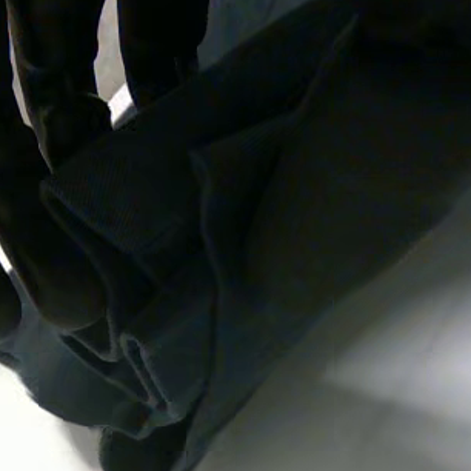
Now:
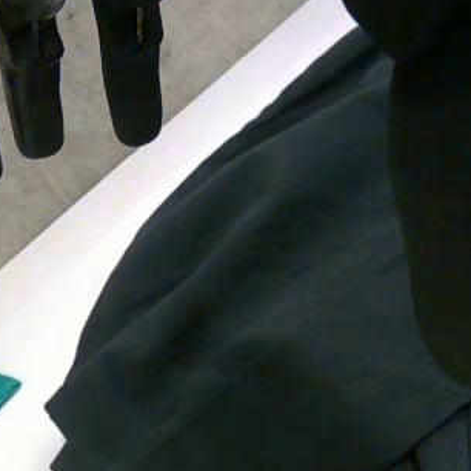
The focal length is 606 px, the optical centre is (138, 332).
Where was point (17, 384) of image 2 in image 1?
out of view
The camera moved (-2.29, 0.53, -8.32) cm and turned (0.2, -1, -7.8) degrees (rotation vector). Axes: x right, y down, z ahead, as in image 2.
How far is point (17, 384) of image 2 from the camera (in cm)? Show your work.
In image 1: out of view, so can't triangulate
Estimated depth ≈ 43.1 cm
